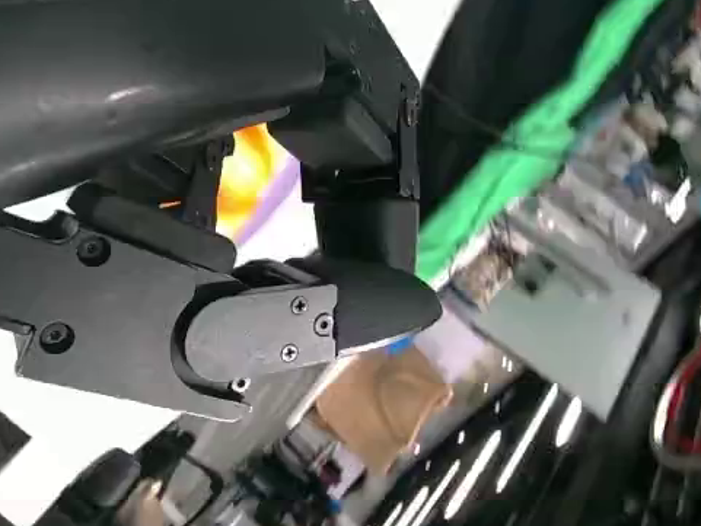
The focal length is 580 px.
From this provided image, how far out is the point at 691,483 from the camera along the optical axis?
301.0 cm

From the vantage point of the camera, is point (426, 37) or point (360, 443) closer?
point (426, 37)

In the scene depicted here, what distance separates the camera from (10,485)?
1.614ft

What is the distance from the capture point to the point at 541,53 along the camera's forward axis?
721 millimetres

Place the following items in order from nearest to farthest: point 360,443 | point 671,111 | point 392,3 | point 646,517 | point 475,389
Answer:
point 392,3 → point 671,111 → point 360,443 → point 646,517 → point 475,389

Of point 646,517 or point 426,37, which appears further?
point 646,517

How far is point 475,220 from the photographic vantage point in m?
0.952

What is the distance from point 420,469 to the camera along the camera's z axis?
492.2 cm

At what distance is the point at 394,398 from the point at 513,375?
3.524 metres

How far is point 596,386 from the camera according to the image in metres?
1.251

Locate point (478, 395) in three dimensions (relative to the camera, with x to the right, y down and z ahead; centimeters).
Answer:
(104.0, 108.3, 474.1)

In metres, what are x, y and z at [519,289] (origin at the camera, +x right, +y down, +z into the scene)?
(0.415, 0.064, 1.429)

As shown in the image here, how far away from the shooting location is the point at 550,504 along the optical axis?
12.075 feet

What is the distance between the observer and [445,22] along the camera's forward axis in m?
0.544

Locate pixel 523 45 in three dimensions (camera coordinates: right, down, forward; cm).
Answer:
(21.9, -27.6, 72.3)

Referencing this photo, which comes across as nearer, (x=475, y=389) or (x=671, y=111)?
(x=671, y=111)

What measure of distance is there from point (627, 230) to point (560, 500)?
299.7cm

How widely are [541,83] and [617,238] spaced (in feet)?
17.340

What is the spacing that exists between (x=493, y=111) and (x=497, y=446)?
408.8cm

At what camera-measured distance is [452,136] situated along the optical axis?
33.42 inches

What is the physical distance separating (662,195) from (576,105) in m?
5.571

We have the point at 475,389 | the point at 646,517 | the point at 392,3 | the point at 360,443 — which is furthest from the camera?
the point at 475,389

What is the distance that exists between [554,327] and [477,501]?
10.793 ft
